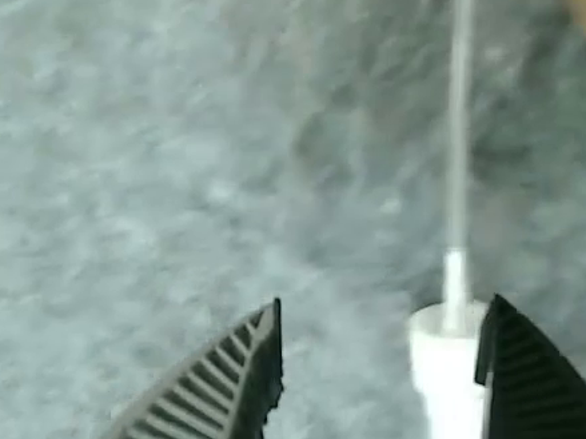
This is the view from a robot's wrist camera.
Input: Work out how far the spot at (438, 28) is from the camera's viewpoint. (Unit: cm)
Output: roughly 14.0 cm
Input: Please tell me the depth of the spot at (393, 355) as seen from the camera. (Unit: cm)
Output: roughly 15.9 cm
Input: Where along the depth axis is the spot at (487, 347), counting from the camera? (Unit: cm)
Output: roughly 11.2 cm
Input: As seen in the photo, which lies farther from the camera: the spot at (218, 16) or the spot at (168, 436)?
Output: the spot at (218, 16)
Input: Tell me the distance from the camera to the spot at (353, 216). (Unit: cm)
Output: roughly 15.3 cm
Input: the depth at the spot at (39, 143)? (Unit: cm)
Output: roughly 16.6 cm
